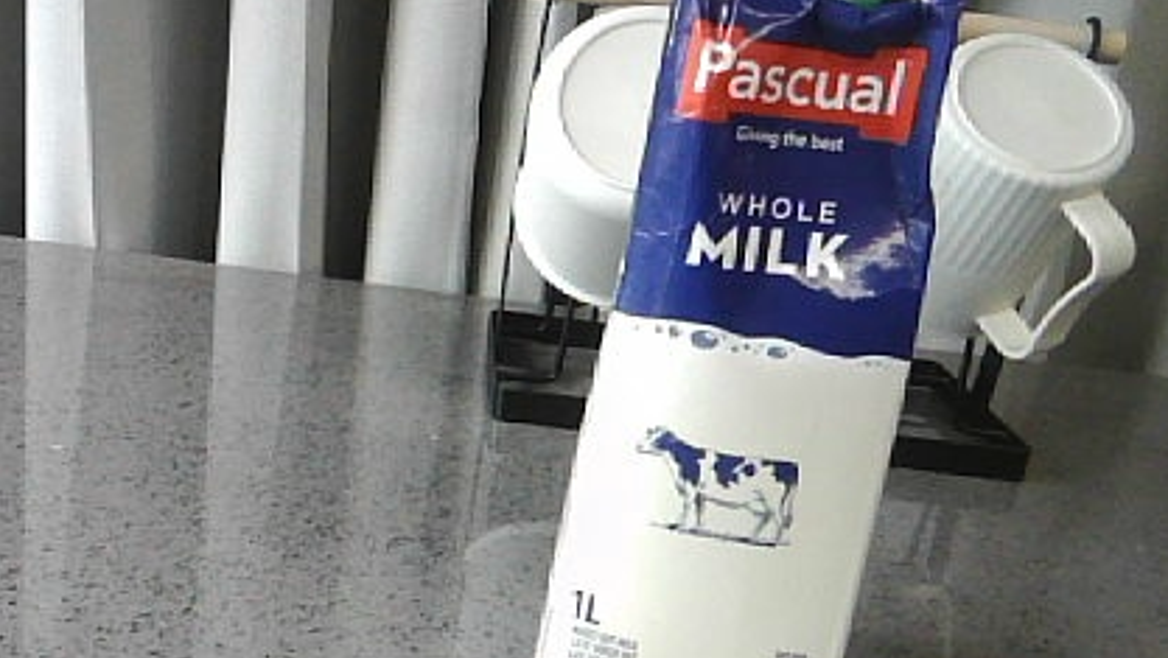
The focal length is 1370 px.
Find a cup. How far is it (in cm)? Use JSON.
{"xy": [1037, 130], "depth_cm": 50.0}
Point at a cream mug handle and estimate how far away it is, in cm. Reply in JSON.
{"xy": [1093, 214], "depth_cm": 49.4}
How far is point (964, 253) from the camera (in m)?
0.526
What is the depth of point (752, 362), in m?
0.308
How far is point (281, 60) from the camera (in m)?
0.705
